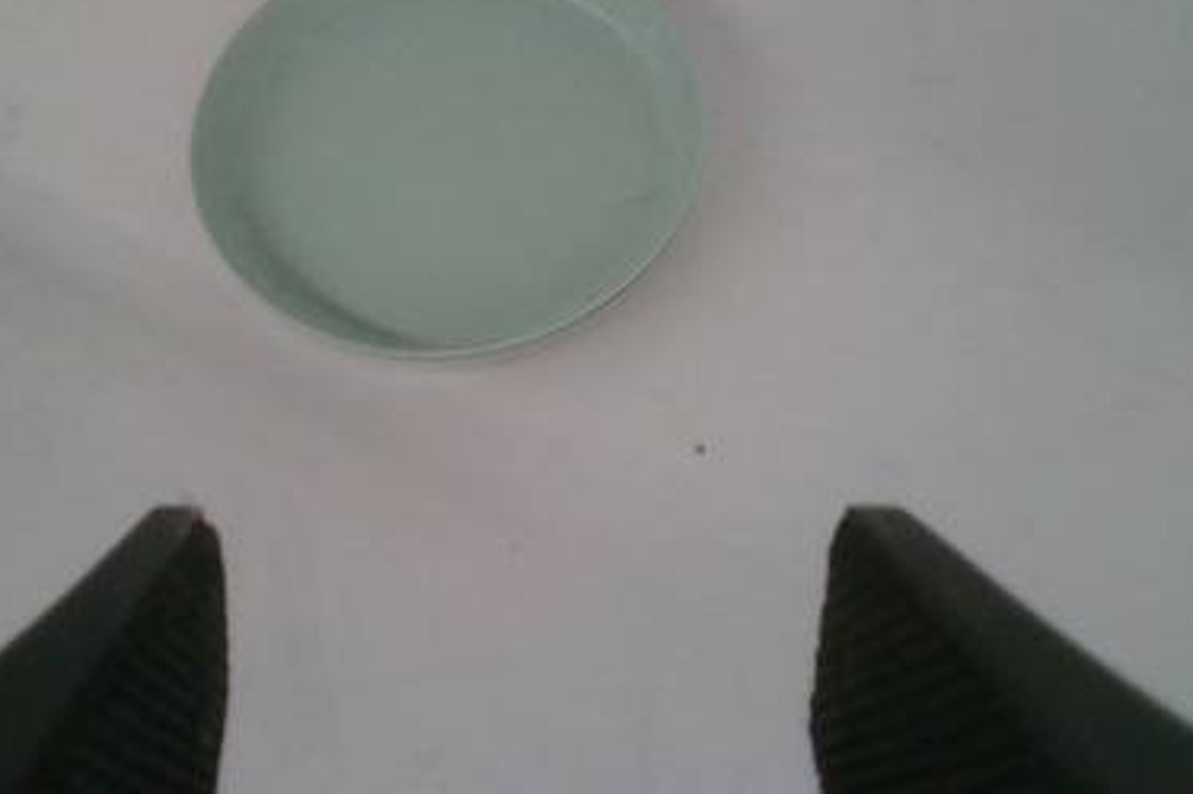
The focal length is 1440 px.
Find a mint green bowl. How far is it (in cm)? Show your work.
Position in the image: (451, 129)
Endpoints: (192, 143), (703, 143)
Apparent size = 703 - 192 = 511 px
Actual size: about 18.5 cm
Depth = focal length * actual size / apparent size = 1440 * 18.5 / 511 = 52.1 cm
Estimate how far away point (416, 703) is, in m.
0.43
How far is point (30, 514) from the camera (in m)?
0.48
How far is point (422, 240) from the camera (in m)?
0.51
